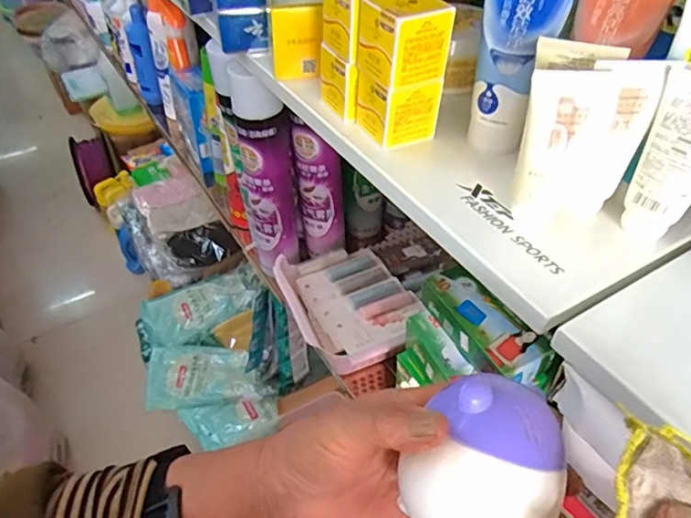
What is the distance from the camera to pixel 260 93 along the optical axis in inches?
24.51

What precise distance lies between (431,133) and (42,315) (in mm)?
1719

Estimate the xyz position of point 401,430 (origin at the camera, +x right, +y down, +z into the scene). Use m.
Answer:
(0.025, 0.077, 0.239)

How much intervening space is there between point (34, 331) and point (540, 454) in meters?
1.84

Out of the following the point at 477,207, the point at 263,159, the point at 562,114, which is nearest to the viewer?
the point at 562,114

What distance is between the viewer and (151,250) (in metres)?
1.45

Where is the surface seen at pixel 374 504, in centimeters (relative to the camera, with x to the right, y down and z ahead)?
(1.6, 13.5, 29.2)

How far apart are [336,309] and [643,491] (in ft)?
1.74

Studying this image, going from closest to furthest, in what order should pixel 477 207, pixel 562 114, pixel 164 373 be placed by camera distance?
1. pixel 562 114
2. pixel 477 207
3. pixel 164 373

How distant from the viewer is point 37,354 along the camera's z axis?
1661 millimetres

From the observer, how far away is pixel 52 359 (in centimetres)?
170.1

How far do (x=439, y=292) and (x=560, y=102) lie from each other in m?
0.25

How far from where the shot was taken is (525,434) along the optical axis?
0.25m

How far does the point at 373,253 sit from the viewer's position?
2.635 ft

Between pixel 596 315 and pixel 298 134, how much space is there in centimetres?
41.9

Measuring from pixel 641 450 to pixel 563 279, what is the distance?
0.477ft

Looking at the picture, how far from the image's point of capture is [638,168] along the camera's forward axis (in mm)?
356

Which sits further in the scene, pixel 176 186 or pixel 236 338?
pixel 176 186

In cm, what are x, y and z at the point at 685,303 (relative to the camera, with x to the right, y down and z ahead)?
(24.8, 3.2, 40.2)

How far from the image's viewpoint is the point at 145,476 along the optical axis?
0.31 metres

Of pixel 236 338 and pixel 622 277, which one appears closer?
pixel 622 277

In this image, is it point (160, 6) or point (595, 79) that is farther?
point (160, 6)

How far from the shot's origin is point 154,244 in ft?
4.75
